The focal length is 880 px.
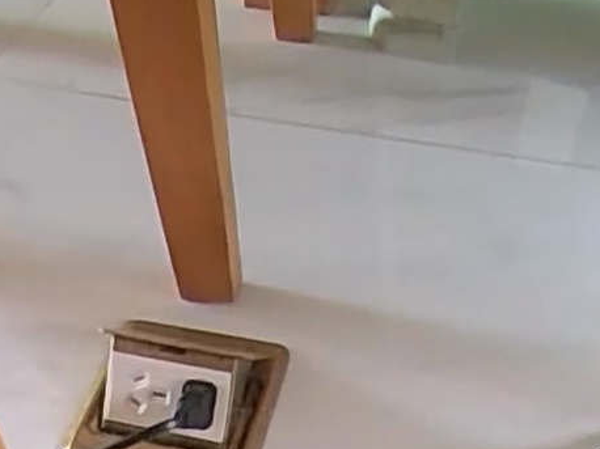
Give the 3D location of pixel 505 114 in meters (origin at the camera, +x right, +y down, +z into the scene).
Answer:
(0.181, -0.097, 0.783)

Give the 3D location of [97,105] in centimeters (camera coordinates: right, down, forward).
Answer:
(-17.6, -10.4, 77.2)

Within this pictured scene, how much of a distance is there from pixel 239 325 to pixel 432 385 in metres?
0.130

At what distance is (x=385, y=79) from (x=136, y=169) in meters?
0.247

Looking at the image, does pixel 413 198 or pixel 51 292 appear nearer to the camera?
pixel 51 292

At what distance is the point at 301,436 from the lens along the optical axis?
0.525 metres

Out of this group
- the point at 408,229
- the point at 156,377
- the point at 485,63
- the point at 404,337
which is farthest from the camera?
the point at 485,63

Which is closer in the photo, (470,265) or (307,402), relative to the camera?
(307,402)

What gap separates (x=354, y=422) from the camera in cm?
53.1

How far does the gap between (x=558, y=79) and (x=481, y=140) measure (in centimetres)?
12.3

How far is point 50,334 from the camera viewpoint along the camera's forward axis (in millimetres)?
579

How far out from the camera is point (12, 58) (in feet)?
2.673

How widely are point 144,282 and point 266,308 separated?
0.086 m

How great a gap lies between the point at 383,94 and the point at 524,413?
35.5 cm

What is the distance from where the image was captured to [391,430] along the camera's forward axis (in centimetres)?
52.4

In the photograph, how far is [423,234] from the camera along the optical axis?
64.7 centimetres

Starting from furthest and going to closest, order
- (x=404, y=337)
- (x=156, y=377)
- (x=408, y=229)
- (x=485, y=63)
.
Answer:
(x=485, y=63) → (x=408, y=229) → (x=404, y=337) → (x=156, y=377)

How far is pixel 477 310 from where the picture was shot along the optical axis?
0.590m

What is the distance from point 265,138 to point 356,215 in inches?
4.63

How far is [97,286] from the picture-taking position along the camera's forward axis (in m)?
0.605

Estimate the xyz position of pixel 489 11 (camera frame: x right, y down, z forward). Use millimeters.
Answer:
(171, -193, 802)

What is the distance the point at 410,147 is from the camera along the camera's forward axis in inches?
28.99

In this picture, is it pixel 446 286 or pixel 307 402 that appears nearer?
pixel 307 402
